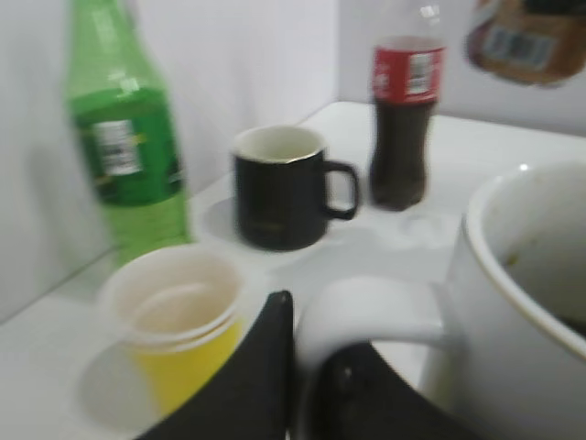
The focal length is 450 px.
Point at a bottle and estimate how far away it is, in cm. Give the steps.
Pixel: (116, 92)
Opposite edges: (79, 137), (169, 112)
Apparent size = √((169 - 79)² + (137 - 112)²) = 93 px
Real size ≈ 5.2 cm
Depth = focal length × real size / apparent size = 450 × 5.2 / 93 = 25.2 cm
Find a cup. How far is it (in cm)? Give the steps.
Pixel: (284, 211)
Opposite edges: (235, 190), (358, 184)
Apparent size = √((358 - 235)² + (190 - 184)²) = 123 px
Real size ≈ 10.3 cm
Depth = focal length × real size / apparent size = 450 × 10.3 / 123 = 37.7 cm
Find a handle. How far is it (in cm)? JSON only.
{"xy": [349, 214], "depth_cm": 38.9}
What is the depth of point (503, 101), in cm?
65.6
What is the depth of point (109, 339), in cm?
31.0
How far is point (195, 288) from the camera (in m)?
0.27
